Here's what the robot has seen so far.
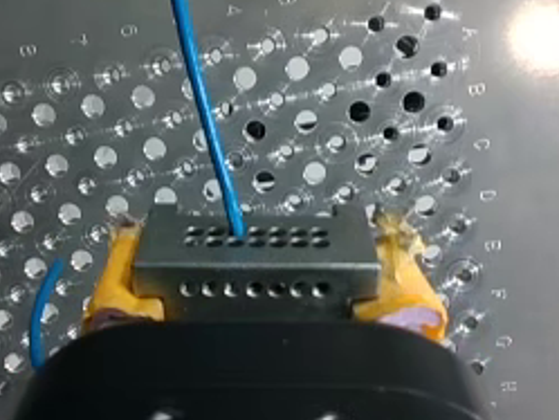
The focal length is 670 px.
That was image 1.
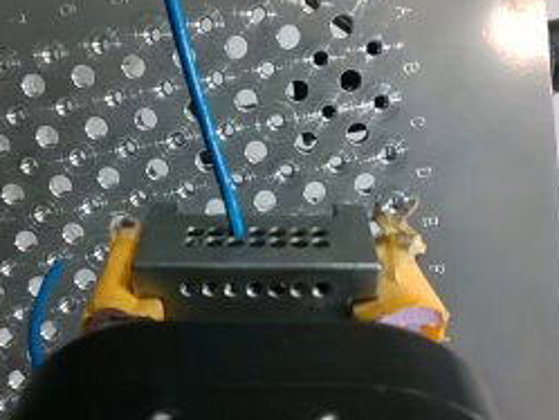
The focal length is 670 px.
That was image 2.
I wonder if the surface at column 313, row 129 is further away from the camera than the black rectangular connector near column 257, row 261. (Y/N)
Y

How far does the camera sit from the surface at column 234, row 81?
In camera coordinates, the surface at column 234, row 81 has a depth of 25.9 cm.

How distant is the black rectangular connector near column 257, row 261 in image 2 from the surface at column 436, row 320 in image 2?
The surface at column 436, row 320 in image 2 and the black rectangular connector near column 257, row 261 in image 2 sit about 3.3 cm from each other.

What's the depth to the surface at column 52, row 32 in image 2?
Relative to the camera, the surface at column 52, row 32 in image 2 sits at a depth of 25.5 cm.

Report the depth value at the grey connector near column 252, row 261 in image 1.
Along the camera's viewing axis, the grey connector near column 252, row 261 in image 1 is 11.9 cm out.

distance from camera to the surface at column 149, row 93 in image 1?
Relative to the camera, the surface at column 149, row 93 in image 1 sits at a depth of 25.8 cm.

